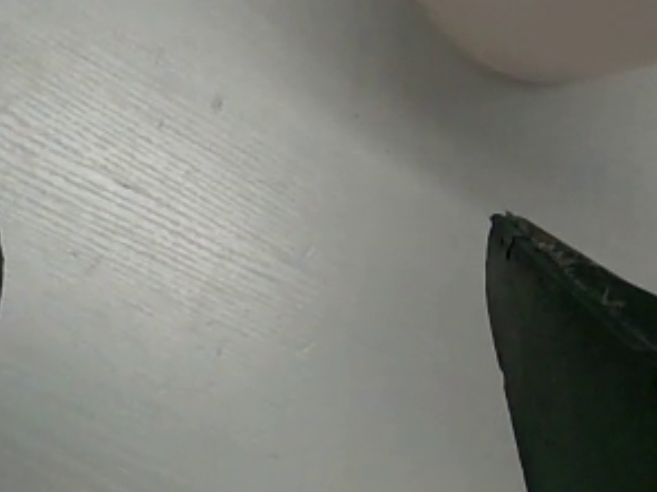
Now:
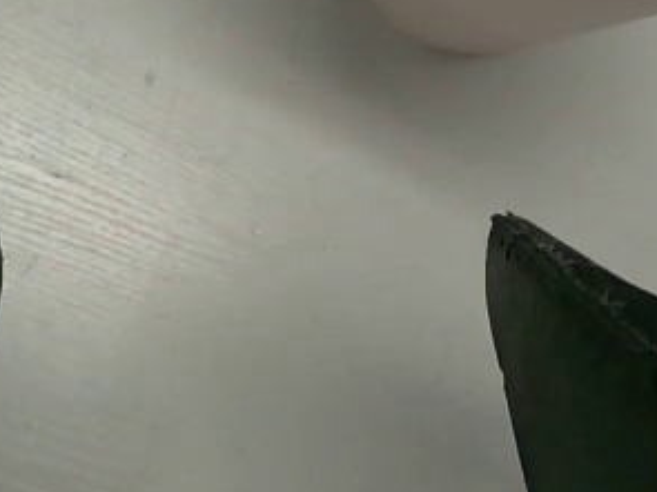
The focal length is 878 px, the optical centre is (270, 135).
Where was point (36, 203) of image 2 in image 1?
[105, 209]
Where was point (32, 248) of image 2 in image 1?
[97, 249]
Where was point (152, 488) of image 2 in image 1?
[189, 481]
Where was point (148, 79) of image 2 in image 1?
[216, 103]
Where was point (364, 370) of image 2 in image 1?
[404, 395]
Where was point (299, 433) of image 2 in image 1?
[335, 447]
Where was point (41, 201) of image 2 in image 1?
[109, 207]
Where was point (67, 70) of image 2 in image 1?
[143, 91]
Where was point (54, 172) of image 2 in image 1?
[123, 182]
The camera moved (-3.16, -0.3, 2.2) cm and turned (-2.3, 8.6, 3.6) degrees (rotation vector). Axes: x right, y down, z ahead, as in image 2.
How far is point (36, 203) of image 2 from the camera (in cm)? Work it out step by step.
Same point in image 1: (105, 209)
Lens distortion: small
Corrected for the turn = (105, 209) rotated by (2.3, -8.6, -3.6) degrees = (-32, 191)
Parallax in x = -32 − 36 = -68 px
Pixels from centre = -32 − 270 = -302 px
Depth = (focal length × move right − pixels from centre × move ahead) / parallax = (878 × (-3.16) − (-302) × 2.2) / (-68) = (-2774.48 − (-664.4)) / (-68) = -2110.08 / (-68) = 31.0 cm
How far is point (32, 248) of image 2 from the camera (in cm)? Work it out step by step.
Same point in image 1: (97, 249)
Lens distortion: small
Corrected for the turn = (97, 249) rotated by (2.3, -8.6, -3.6) degrees = (-37, 233)
Parallax in x = -37 − 32 = -69 px
Pixels from centre = -37 − 270 = -307 px
Depth = (focal length × move right − pixels from centre × move ahead) / parallax = (878 × (-3.16) − (-307) × 2.2) / (-69) = (-2774.48 − (-675.4)) / (-69) = -2099.08 / (-69) = 30.4 cm
